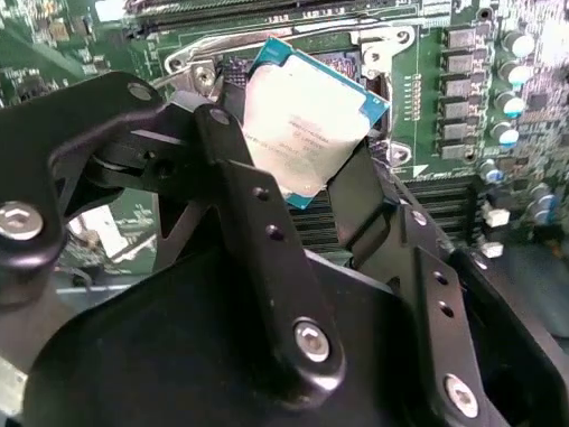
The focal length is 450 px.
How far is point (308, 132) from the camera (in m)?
0.14
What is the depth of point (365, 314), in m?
0.08
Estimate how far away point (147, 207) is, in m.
0.23
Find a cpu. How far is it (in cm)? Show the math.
Location: (309, 130)
Opposite edges: (248, 77), (347, 159)
Apparent span = √((347 - 248)² + (159 - 77)²) = 129 px
Physical span ≈ 4.3 cm
Depth = focal length × physical span / apparent span = 450 × 4.3 / 129 = 15.0 cm
